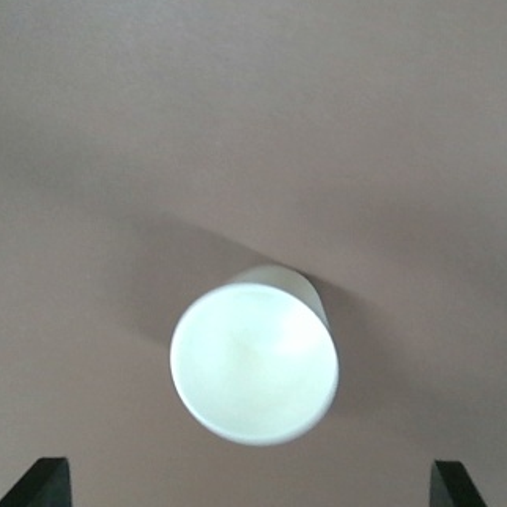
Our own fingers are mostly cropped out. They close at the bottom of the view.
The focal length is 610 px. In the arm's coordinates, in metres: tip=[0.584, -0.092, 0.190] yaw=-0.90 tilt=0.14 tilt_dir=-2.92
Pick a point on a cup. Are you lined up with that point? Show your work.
Cup: pixel (252, 362)
Where the gripper would land: (284, 331)
Offset right in the picture ≈ -0.016 m
Offset up in the picture ≈ -0.015 m
Picture right, in the arm's axes = (cos(yaw), sin(yaw)) = (cos(-0.90), sin(-0.90)) = (0.622, -0.783)
Picture up, in the arm's axes = (-sin(yaw), cos(yaw)) = (0.783, 0.622)
Move = offset right · picture right + offset up · picture up = -0.016 · (0.622, -0.783) + (-0.015) · (0.783, 0.622) = (-0.022, 0.003) m
Target = tip + move = (0.584, -0.092) + (-0.022, 0.003) = (0.562, -0.089) m
Distance to move = √((-0.022)² + 0.003²) = 0.022 m
Lined up (within 0.02 m)? 0.022 ≥ 0.02, so no
